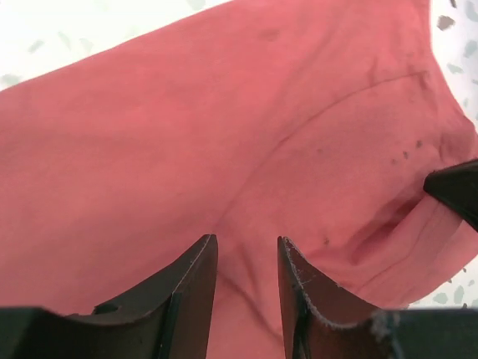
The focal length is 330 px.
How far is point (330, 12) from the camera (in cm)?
22.8
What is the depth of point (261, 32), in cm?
21.0
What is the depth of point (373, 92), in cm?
24.1
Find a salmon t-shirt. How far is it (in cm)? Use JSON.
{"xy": [291, 110], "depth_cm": 21.8}
